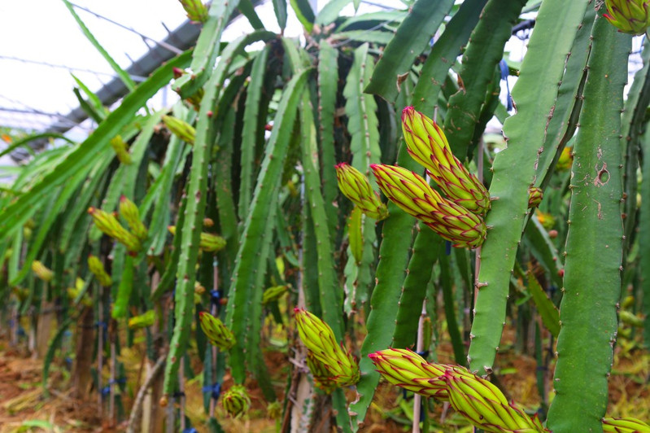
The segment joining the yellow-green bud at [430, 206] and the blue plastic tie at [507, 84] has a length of 31 centimetres.
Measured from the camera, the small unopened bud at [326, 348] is 61 centimetres away.
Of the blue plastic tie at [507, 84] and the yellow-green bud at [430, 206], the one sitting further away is the blue plastic tie.
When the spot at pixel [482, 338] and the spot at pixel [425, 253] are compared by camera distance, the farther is the spot at pixel [425, 253].
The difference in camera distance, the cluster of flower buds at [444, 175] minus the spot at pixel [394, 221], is -15 centimetres.
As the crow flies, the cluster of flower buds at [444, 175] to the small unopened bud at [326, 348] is 23 centimetres.
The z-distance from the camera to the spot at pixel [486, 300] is 47 centimetres.
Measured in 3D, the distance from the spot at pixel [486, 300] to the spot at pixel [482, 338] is 3 centimetres.
